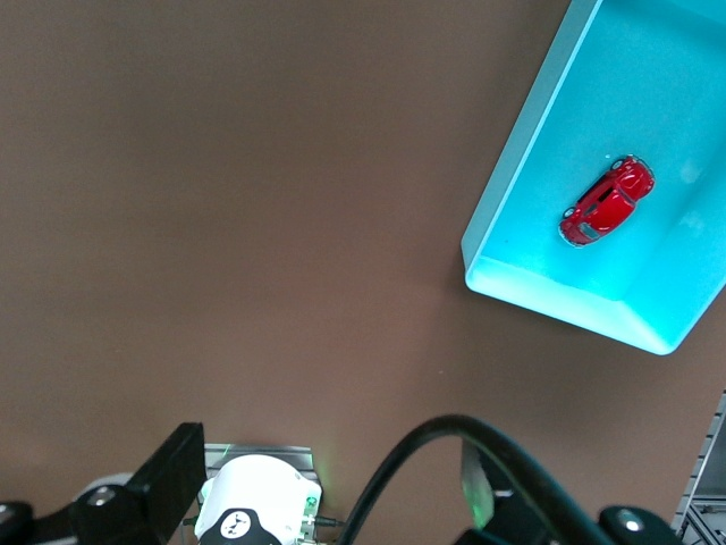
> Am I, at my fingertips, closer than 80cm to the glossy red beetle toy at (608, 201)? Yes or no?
Yes
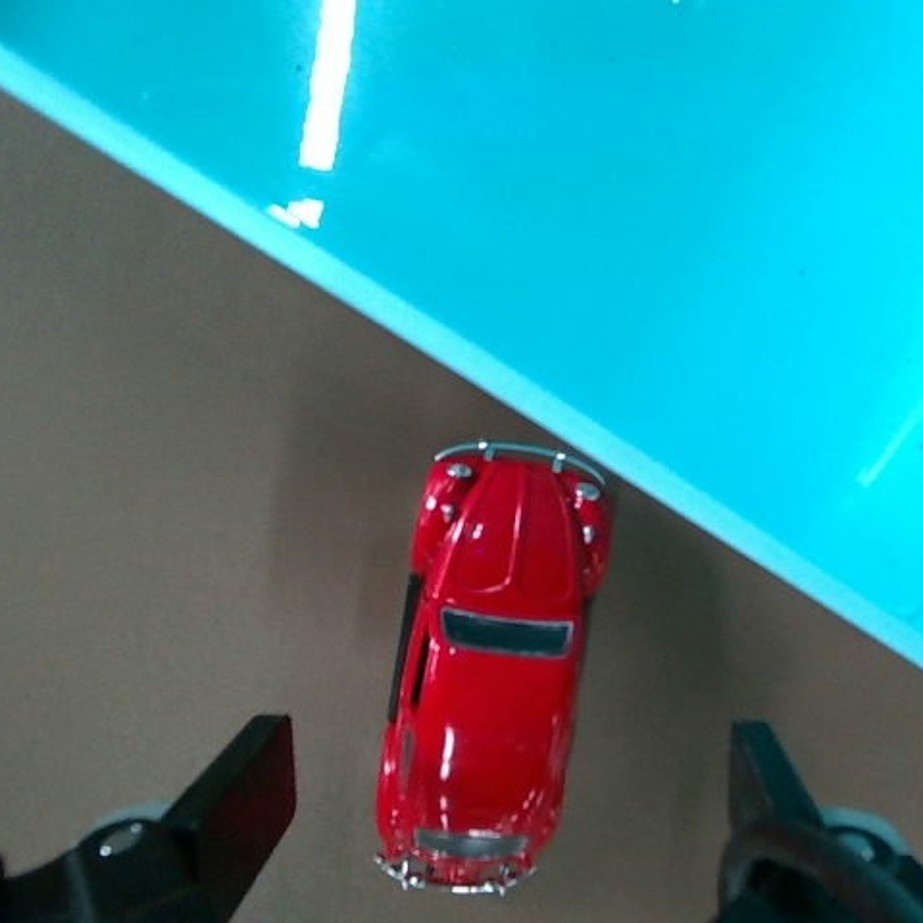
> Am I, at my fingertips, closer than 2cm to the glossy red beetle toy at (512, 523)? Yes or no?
No
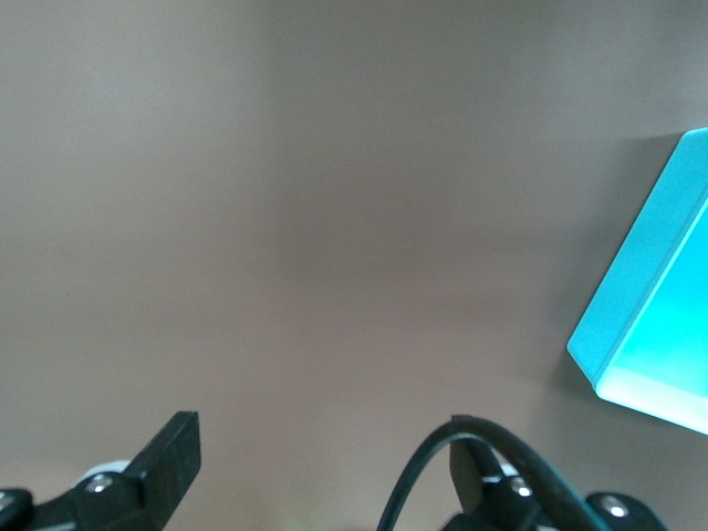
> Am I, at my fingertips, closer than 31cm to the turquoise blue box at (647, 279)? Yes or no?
No
